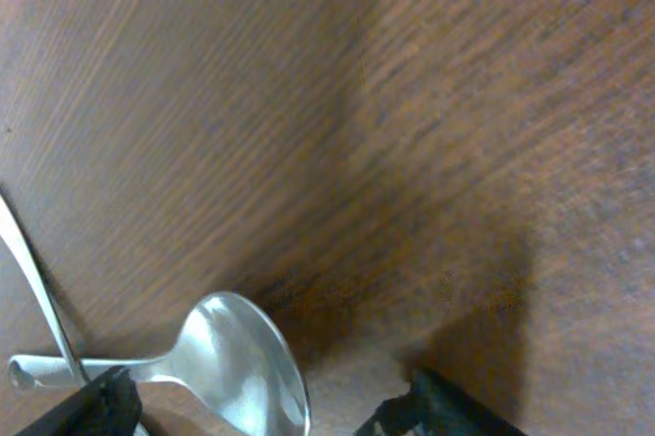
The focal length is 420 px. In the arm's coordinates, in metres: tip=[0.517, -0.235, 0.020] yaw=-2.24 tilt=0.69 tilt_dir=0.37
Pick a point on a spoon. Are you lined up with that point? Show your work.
Spoon: pixel (228, 359)
Where the gripper would land if lowered vertically: (314, 358)
Offset right in the image: about -0.022 m
Offset up in the image: about -0.003 m
Image right, in the arm's axes = (cos(yaw), sin(yaw)) = (cos(-2.24), sin(-2.24)) = (-0.620, -0.784)
Image up, in the arm's axes = (-sin(yaw), cos(yaw)) = (0.784, -0.620)
Move = offset right * image right + offset up * image up = -0.022 * (-0.620, -0.784) + (-0.003) * (0.784, -0.620) = (0.011, 0.019) m
Target = tip + move = (0.517, -0.235) + (0.011, 0.019) = (0.528, -0.216) m
Distance to move = sqrt(0.011^2 + 0.019^2) = 0.022 m
Lined up (within 0.02 m)? 0.022 >= 0.02, so no
